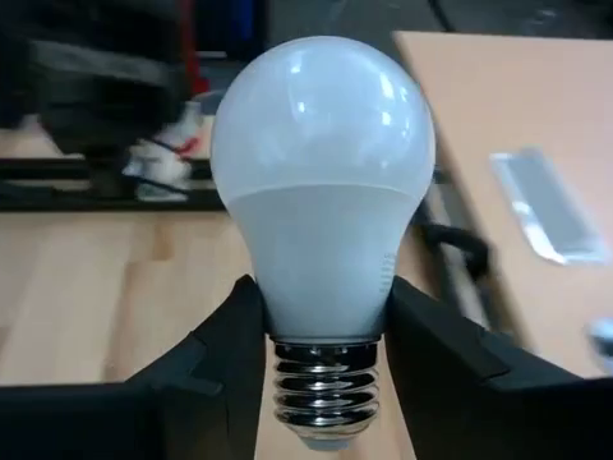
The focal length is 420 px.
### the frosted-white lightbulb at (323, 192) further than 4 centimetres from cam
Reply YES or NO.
YES

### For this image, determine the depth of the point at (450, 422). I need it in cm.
about 7.1 centimetres

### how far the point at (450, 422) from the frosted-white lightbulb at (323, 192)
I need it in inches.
about 1.9 inches

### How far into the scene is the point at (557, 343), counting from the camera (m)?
about 0.415 metres

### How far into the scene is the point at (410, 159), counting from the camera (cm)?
about 9.0 centimetres

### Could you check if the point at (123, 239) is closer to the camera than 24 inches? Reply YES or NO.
YES

